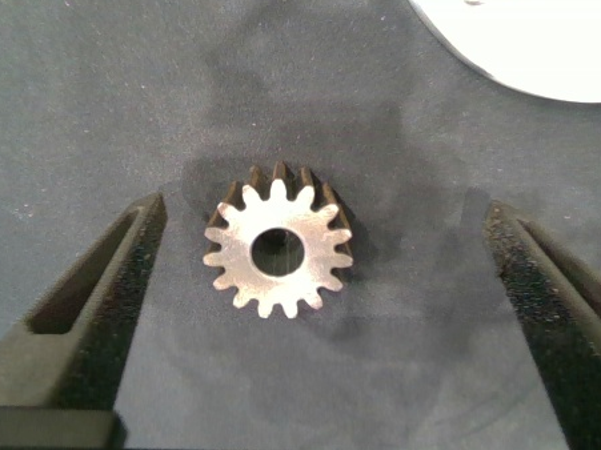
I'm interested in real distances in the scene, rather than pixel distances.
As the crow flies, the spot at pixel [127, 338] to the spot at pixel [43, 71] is 8.6 centimetres.
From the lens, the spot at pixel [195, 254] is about 14.8 centimetres away.
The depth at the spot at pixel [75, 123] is 13.1 centimetres.
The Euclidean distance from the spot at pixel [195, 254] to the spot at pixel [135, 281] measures 4.7 centimetres.
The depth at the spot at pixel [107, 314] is 8.5 centimetres.
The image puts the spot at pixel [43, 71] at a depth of 12.6 centimetres.
